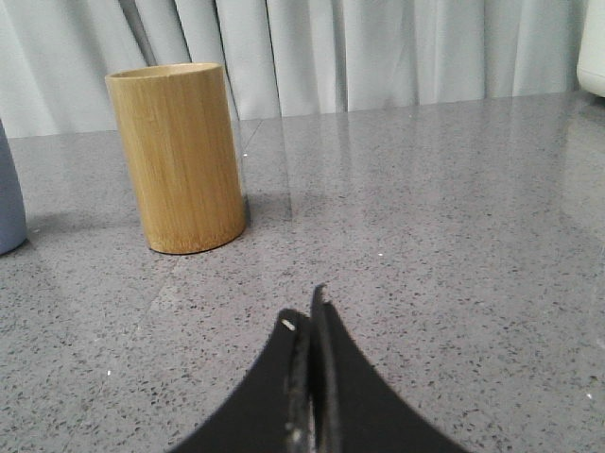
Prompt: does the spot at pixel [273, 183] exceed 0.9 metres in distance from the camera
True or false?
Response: False.

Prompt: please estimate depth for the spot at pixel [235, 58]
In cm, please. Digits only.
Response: 73.2

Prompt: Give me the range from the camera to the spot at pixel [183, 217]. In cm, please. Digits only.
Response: 34.1

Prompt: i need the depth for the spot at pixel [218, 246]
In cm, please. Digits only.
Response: 36.1

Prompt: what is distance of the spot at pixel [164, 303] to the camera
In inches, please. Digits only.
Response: 11.7

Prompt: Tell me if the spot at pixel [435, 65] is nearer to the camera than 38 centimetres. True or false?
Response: False.

